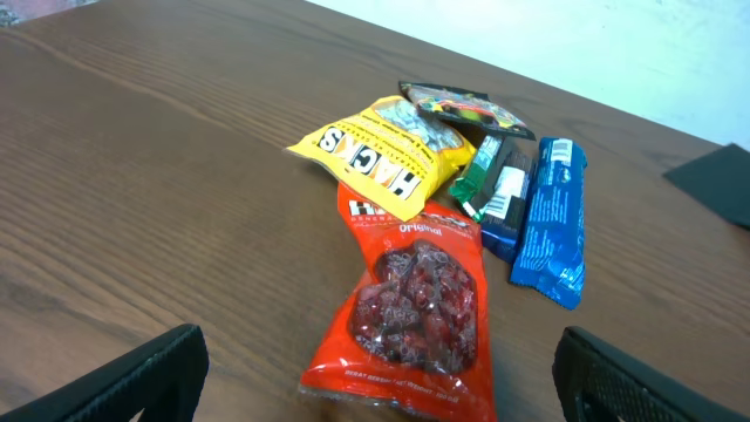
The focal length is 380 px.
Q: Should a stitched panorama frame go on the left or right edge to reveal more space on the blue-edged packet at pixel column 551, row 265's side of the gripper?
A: right
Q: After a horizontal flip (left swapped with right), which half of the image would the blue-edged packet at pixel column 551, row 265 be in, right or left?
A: left
